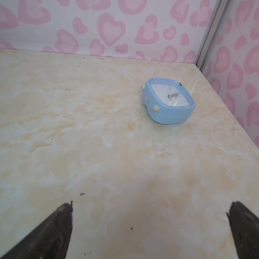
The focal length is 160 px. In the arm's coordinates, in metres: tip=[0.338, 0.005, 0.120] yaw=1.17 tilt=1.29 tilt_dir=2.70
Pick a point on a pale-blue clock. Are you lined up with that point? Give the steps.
Pale-blue clock: at (167, 104)
Spot straight below the gripper: (132, 254)
Offset right in the image ~ 0.042 m
Offset up in the image ~ 0.184 m
Image right, in the arm's axes = (cos(yaw), sin(yaw)) = (cos(1.17), sin(1.17)) = (0.390, 0.921)
Image up, in the arm's axes = (-sin(yaw), cos(yaw)) = (-0.921, 0.390)
Move = offset right * image right + offset up * image up = 0.042 * (0.390, 0.921) + 0.184 * (-0.921, 0.390) = (-0.153, 0.110) m
New position = tip + move = (0.338, 0.005) + (-0.153, 0.110) = (0.185, 0.115) m
Distance to move = sqrt((-0.153)**2 + 0.110**2) = 0.188 m
Lined up (within 0.02 m)? 0.188 >= 0.02, so no
